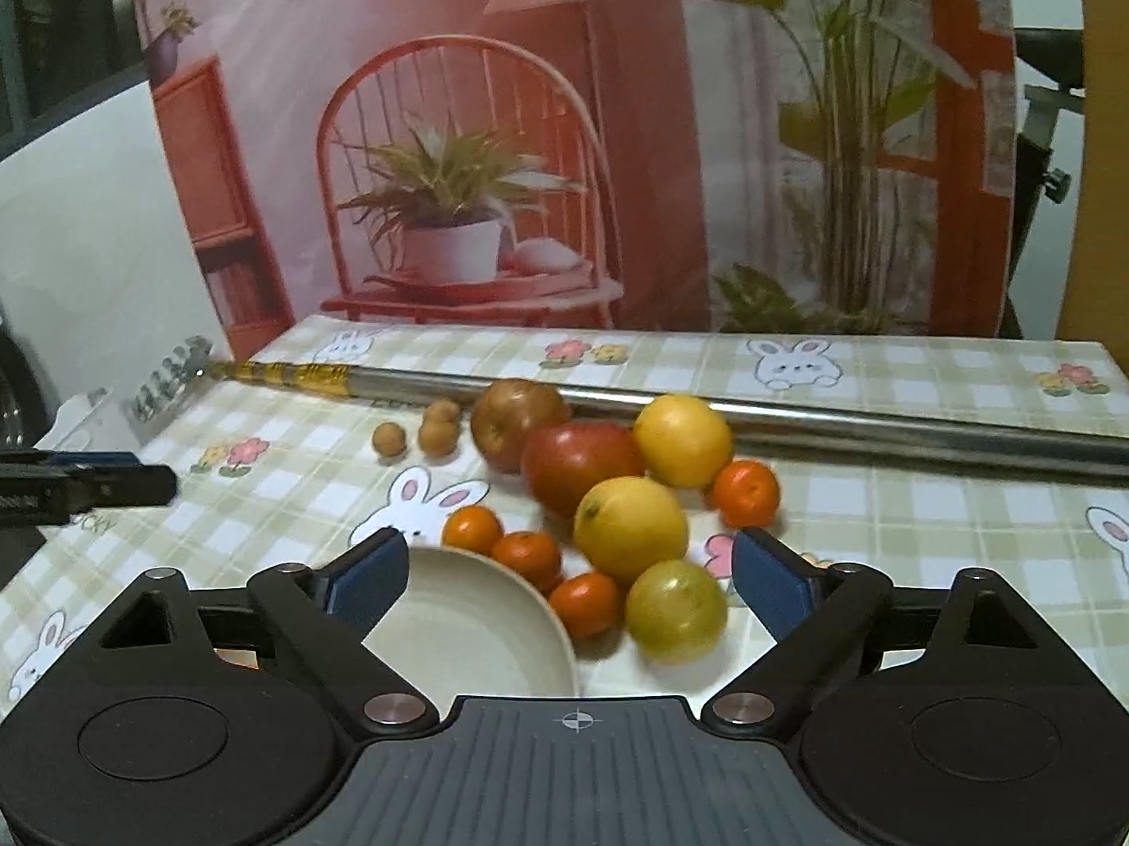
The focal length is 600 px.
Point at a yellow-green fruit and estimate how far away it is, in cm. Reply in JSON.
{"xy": [676, 608], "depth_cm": 24.2}
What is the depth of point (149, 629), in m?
0.068
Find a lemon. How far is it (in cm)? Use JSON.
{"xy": [630, 528], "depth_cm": 27.6}
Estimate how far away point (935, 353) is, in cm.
44.5
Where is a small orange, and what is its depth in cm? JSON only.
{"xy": [587, 604], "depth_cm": 26.2}
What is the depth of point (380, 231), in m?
0.778
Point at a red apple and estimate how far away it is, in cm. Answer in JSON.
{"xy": [583, 467], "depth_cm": 31.9}
